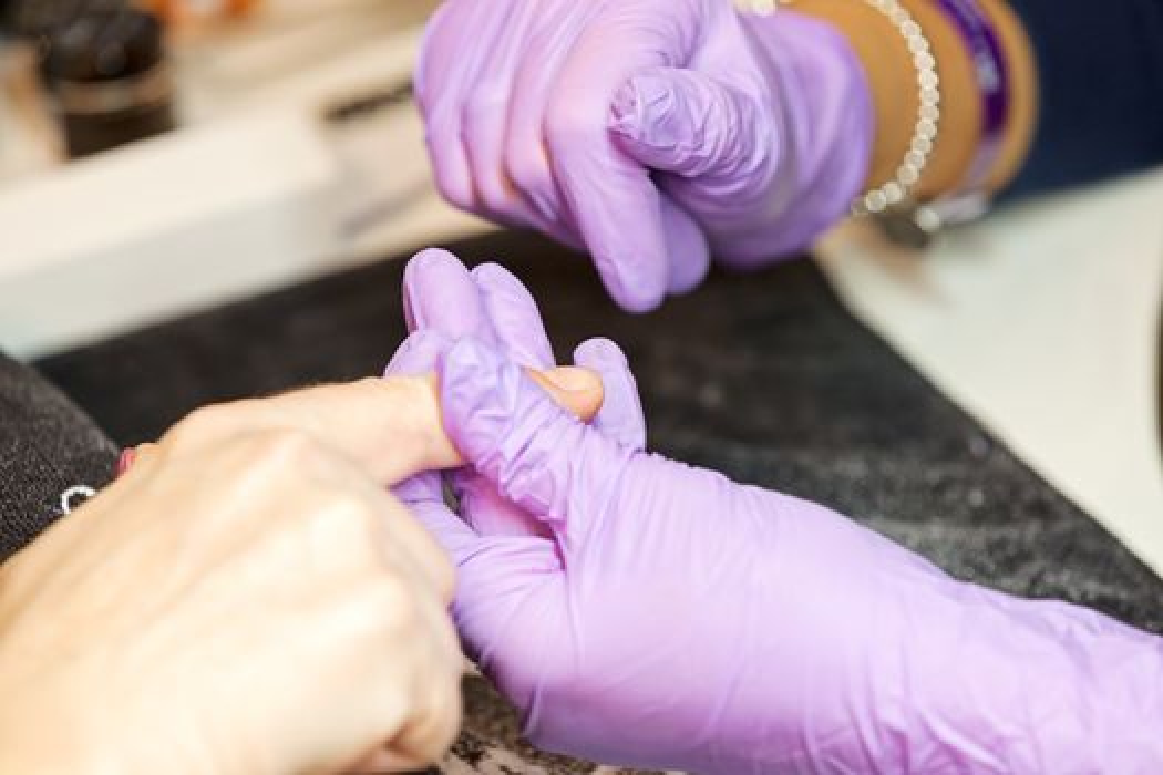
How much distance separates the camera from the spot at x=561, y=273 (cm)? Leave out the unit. 84.6
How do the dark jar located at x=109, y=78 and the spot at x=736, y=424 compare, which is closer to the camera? spot at x=736, y=424
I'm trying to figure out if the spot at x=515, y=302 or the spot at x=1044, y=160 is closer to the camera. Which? spot at x=515, y=302
